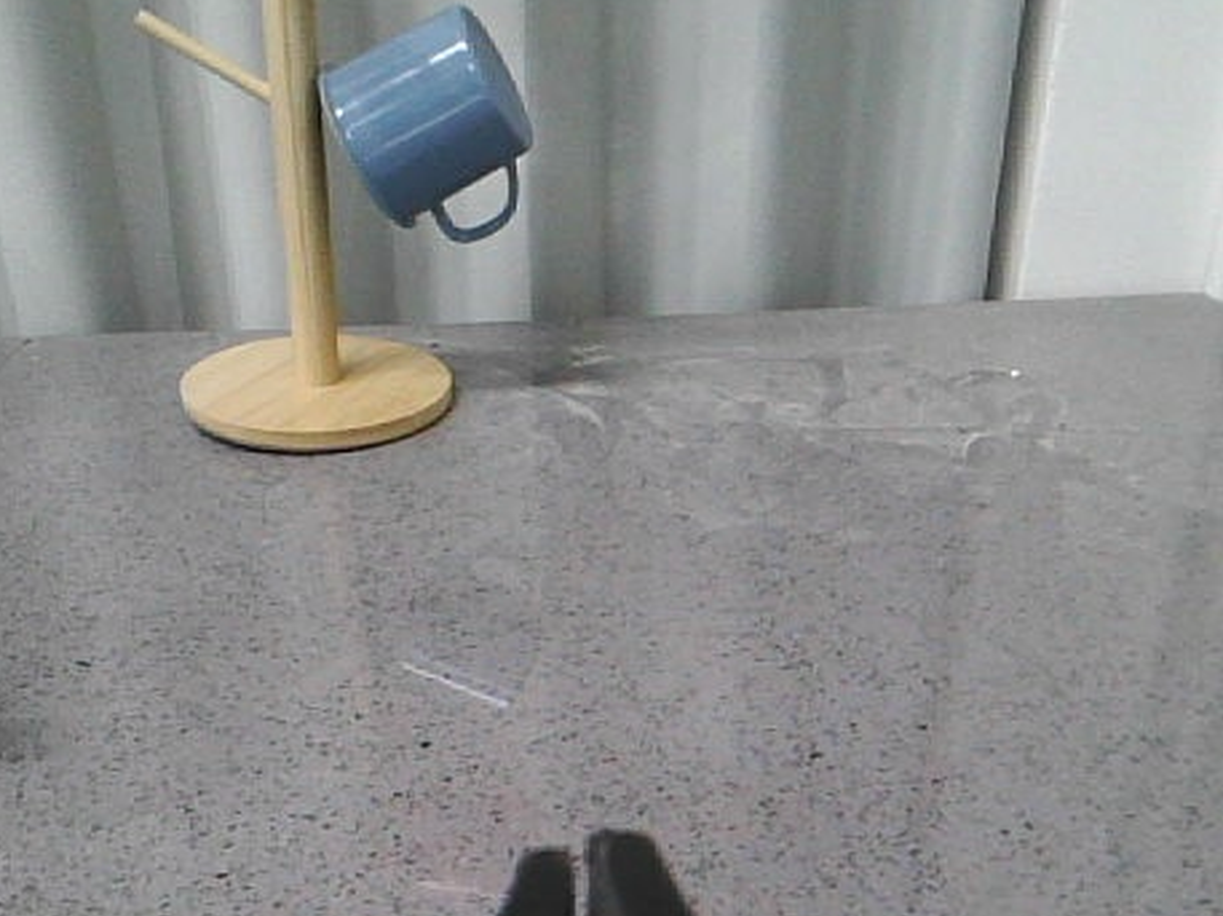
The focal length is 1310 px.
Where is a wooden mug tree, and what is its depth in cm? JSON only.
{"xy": [306, 389], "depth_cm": 60.6}
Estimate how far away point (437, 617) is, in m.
0.445
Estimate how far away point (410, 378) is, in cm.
62.3
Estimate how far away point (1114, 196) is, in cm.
74.8
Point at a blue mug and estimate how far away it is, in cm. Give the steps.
Position in the image: (426, 108)
Opposite edges: (362, 176), (517, 97)
Size in pixels = √((517 − 362)² + (176 − 97)²) = 174 px
Physical size ≈ 7.5 cm
Depth = focal length × physical size / size in pixels = 1310 × 7.5 / 174 = 56.5 cm
